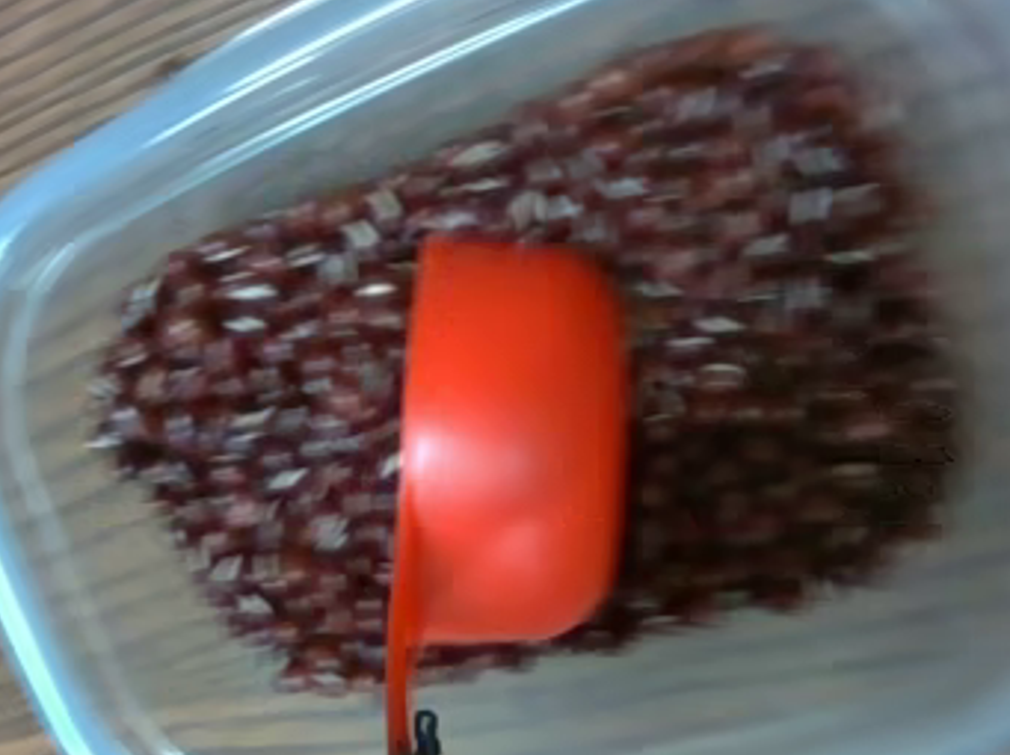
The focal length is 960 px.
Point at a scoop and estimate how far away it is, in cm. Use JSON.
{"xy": [507, 519], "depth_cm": 13.2}
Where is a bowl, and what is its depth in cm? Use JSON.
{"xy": [759, 715], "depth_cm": 20.1}
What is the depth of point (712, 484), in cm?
16.1
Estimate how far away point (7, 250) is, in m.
0.133
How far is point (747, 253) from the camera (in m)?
0.148
